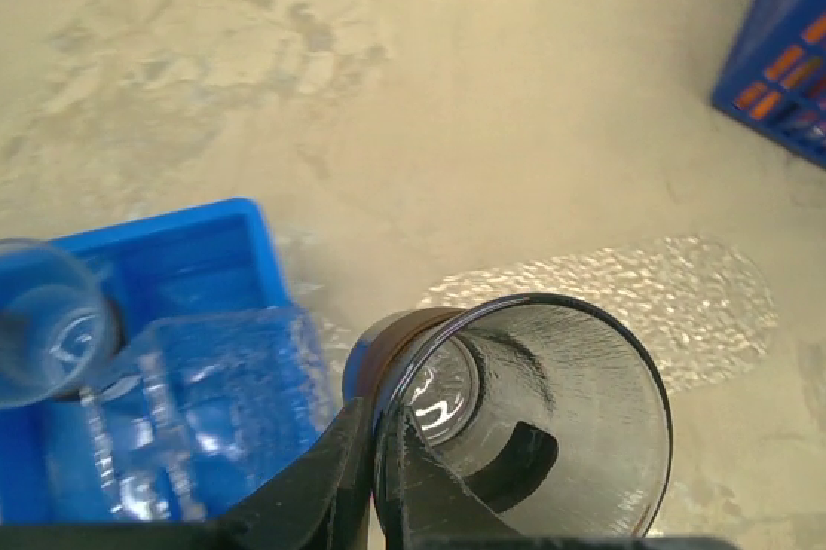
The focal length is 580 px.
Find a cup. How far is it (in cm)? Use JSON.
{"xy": [23, 326], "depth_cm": 32.7}
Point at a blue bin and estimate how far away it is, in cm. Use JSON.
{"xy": [798, 81], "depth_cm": 41.6}
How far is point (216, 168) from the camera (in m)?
0.42
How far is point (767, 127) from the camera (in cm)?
47.0
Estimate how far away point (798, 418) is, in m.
0.44
